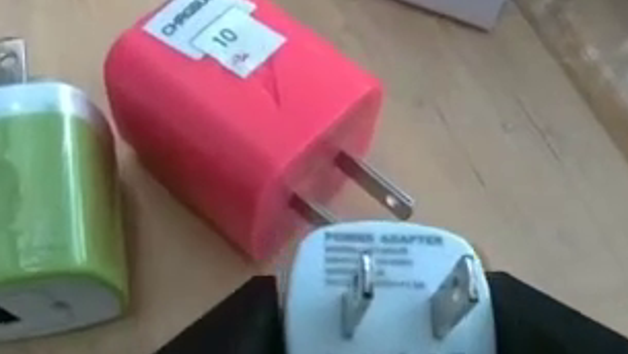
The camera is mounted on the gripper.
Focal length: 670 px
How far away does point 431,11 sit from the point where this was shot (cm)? approx. 16.8 cm
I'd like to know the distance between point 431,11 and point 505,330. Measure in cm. approx. 10.0 cm
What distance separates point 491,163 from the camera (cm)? approx. 14.8 cm
